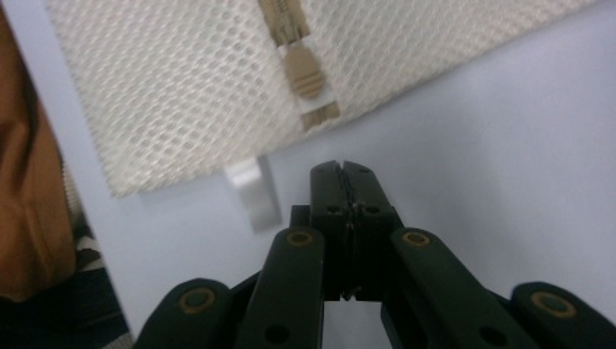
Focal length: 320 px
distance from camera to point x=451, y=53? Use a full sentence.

Looking through the camera, point x=451, y=53 is about 12.4 centimeters away.

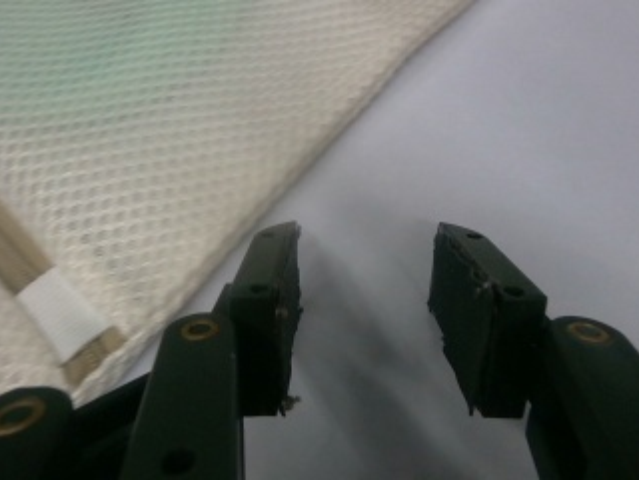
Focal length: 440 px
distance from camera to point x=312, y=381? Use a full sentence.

Looking through the camera, point x=312, y=381 is about 10.8 centimeters away.

